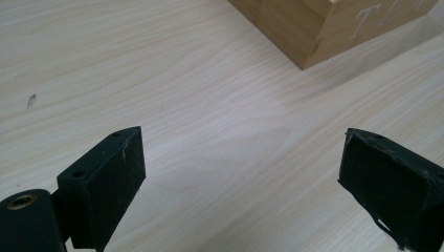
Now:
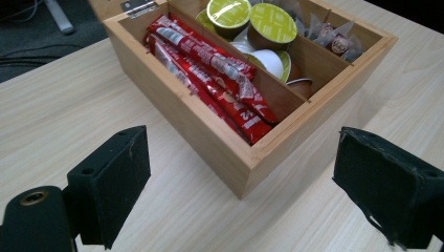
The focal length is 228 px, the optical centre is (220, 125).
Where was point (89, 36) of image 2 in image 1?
out of view
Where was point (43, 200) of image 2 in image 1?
on the gripper
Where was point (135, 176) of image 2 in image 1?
on the gripper
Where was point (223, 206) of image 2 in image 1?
[286, 71]
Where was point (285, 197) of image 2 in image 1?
[342, 75]
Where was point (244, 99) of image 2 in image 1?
out of view
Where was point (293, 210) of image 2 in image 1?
[349, 85]
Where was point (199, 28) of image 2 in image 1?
out of view
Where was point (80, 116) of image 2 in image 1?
out of view
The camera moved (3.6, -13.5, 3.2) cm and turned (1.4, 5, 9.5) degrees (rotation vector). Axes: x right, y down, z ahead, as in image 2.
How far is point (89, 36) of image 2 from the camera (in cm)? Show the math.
Match in image 1: out of view, so can't triangulate
Depth by eye ≈ 134.7 cm
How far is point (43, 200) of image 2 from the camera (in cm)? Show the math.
Match in image 1: it moves with the camera, so can't triangulate
Depth by eye ≈ 5.9 cm
